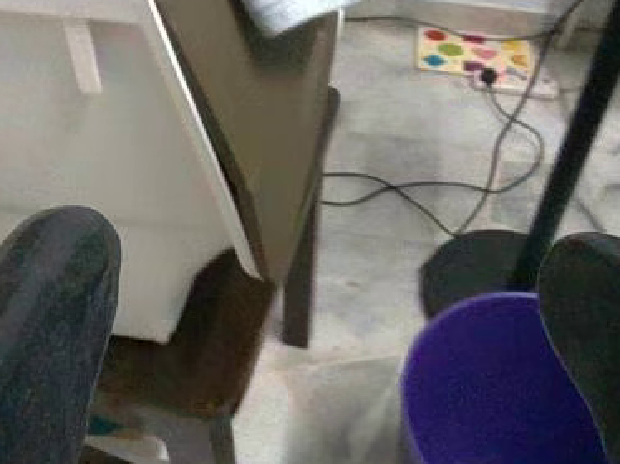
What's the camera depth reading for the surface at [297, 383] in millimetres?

947

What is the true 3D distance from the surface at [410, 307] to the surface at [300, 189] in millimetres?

690

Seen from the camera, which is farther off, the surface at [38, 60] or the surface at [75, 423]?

surface at [38, 60]

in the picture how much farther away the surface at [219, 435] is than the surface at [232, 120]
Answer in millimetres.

183

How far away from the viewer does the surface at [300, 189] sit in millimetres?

397

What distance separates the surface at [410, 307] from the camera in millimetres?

1052

